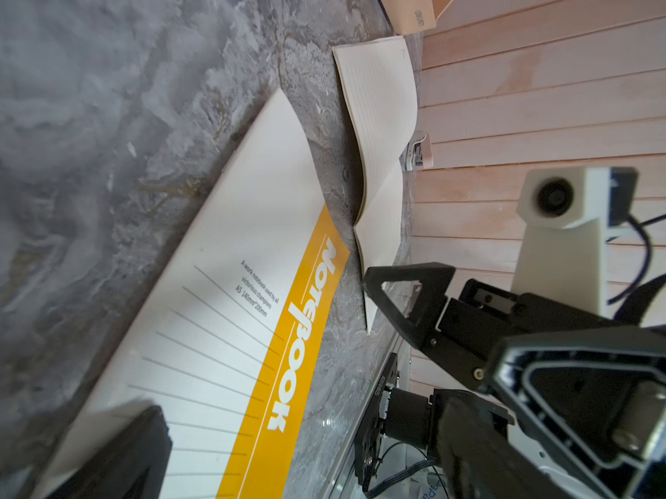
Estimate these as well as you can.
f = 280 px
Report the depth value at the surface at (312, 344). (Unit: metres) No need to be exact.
0.20 metres.
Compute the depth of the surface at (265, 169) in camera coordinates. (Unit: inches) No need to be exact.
6 inches.
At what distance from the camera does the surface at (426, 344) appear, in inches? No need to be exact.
9 inches.
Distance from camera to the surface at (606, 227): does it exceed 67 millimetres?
Yes.
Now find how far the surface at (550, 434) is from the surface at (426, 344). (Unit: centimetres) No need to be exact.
11 centimetres.
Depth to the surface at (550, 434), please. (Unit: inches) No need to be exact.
5 inches.
